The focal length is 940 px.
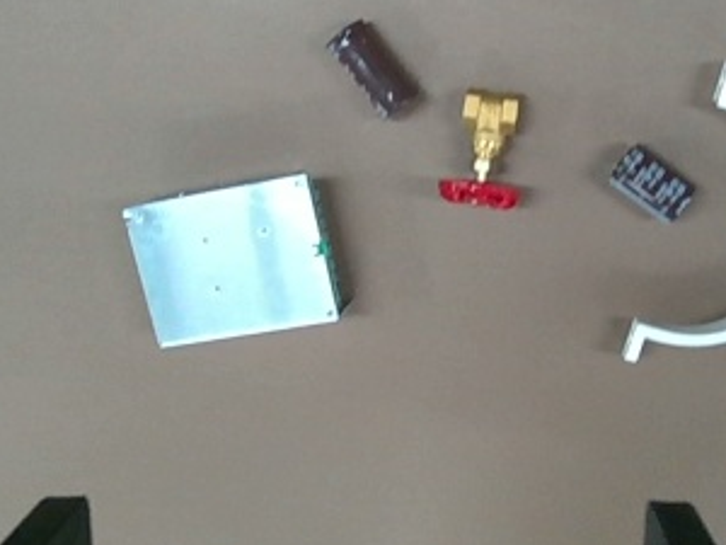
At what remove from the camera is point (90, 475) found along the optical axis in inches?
29.16

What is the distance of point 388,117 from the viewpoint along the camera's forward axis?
61.7 cm

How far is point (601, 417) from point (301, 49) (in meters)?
0.322

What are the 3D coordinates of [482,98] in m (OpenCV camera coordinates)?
(0.075, -0.110, 0.580)

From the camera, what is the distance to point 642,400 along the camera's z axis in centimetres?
63.4

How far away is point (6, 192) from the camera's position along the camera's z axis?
0.691m

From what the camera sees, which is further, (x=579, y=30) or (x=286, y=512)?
(x=286, y=512)

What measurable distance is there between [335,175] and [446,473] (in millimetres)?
227

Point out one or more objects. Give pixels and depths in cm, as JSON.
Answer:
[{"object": "metal plate", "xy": [233, 257], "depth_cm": 62.6}]

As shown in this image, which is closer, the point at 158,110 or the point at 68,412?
the point at 158,110

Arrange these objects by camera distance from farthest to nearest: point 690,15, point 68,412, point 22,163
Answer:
point 68,412 → point 22,163 → point 690,15

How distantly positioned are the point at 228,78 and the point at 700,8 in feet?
1.019

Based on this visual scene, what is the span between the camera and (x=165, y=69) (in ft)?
2.101

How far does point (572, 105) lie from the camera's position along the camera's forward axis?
590mm

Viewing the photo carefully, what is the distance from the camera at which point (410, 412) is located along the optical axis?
67.2cm

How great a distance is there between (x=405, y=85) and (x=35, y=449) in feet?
1.324

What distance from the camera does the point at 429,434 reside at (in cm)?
67.4

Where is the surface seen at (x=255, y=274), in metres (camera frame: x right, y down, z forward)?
(-0.070, 0.001, 0.626)
